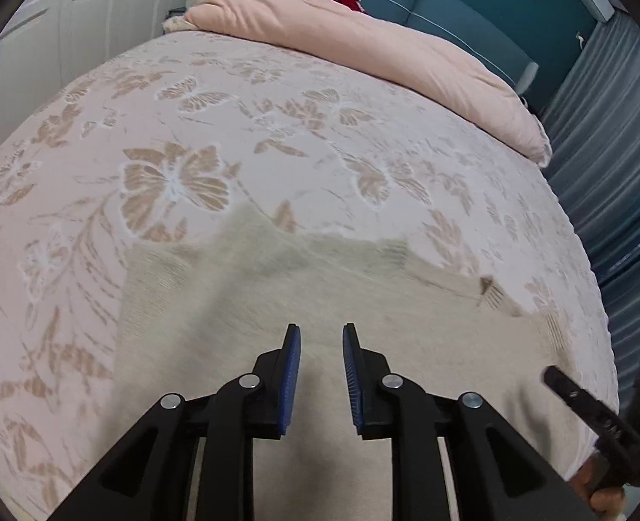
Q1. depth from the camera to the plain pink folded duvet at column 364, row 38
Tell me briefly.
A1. Roughly 58.1 cm.

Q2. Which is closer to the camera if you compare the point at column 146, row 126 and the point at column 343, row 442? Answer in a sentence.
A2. Pretty sure it's the point at column 343, row 442.

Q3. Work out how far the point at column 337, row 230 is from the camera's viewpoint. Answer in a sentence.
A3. The camera is 26.5 cm from the point at column 337, row 230.

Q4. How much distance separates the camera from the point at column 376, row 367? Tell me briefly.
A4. Looks like 9.0 cm.

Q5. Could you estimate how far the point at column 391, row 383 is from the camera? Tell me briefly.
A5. Looks like 7.7 cm.

